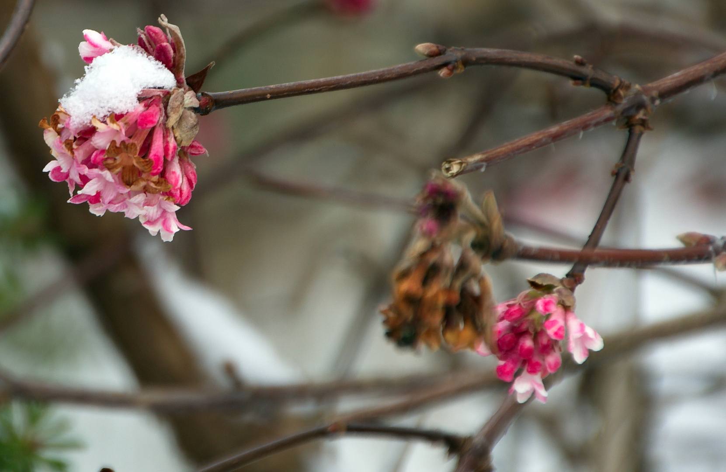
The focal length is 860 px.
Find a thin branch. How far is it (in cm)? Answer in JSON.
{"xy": [415, 70], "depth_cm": 19.3}
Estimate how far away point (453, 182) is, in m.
0.190
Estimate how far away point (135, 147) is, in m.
0.189
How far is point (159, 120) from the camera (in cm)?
18.9
